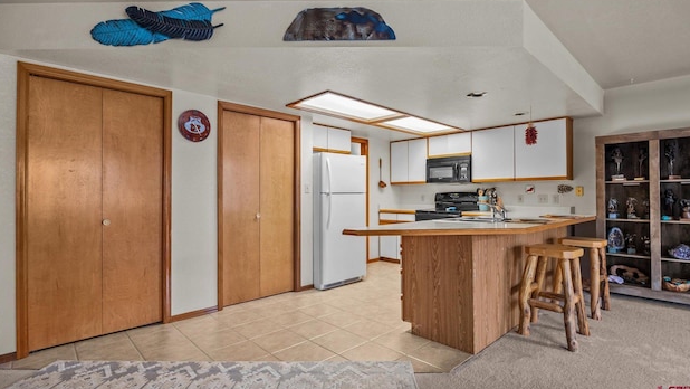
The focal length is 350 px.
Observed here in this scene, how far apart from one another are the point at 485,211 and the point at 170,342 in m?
4.15

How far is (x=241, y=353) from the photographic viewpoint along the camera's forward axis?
258cm

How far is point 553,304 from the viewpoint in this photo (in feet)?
8.92

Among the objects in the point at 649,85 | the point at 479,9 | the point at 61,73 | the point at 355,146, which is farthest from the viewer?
the point at 355,146

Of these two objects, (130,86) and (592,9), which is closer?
(592,9)

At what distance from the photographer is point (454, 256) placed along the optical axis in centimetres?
265

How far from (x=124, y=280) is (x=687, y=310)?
16.9 ft

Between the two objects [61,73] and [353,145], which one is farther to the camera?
[353,145]

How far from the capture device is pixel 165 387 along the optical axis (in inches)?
84.1

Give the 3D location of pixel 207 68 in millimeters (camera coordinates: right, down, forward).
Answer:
(-1044, -951, 2656)

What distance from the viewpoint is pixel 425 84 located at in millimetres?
2959

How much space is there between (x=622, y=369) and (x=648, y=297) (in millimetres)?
1907

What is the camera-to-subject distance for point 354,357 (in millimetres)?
2516

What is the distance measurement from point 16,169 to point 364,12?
265cm

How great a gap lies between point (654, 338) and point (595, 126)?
2.47m

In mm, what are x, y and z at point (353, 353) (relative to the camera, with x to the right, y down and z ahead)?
(61, 1158, 2567)

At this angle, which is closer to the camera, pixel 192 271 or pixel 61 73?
pixel 61 73

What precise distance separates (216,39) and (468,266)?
7.62 feet

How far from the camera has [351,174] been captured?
14.8 ft

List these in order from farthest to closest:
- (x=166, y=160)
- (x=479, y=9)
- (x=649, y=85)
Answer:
(x=649, y=85) → (x=166, y=160) → (x=479, y=9)

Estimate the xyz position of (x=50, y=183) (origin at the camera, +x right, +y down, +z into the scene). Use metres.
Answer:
(-2.22, -0.08, 2.64)

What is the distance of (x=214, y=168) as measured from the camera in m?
3.50

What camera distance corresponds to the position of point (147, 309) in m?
3.11
